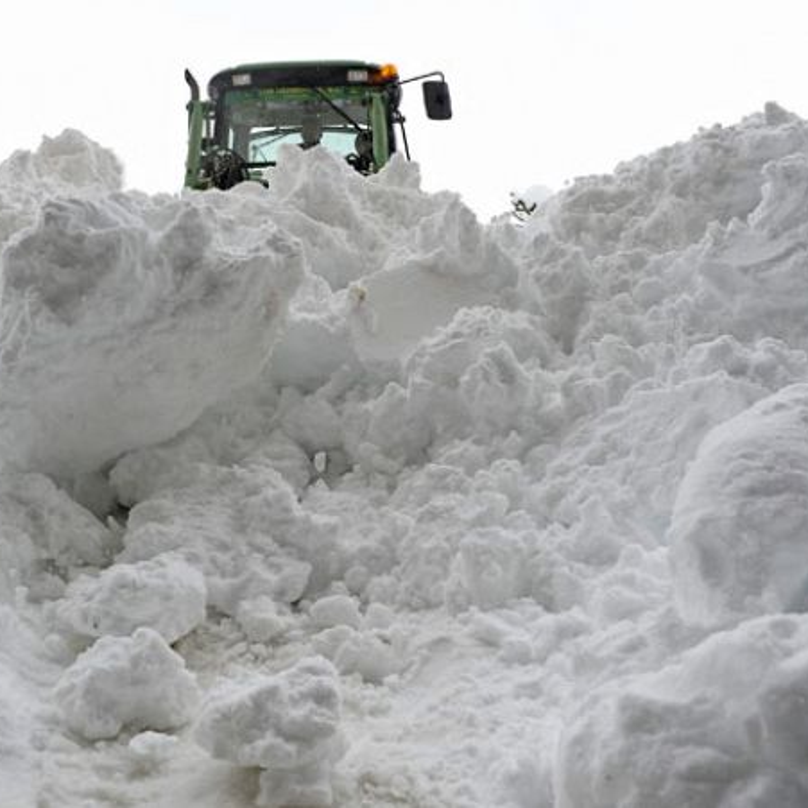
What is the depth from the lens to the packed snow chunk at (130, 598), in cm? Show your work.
Edges: (52, 603), (208, 603)
Physical size across the line of sight ~ 37.1 cm
Size in the image = 208 - 52 = 156 px
Focal length ~ 1110 px
Depth = focal length * physical size / size in the image = 1110 * 37.1 / 156 = 264.0 cm
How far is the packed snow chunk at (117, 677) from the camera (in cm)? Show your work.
Edges: (53, 689), (199, 689)
Physical size across the line of sight ~ 30.5 cm
Size in the image = 199 - 53 = 146 px
Depth = focal length * physical size / size in the image = 1110 * 30.5 / 146 = 231.9 cm
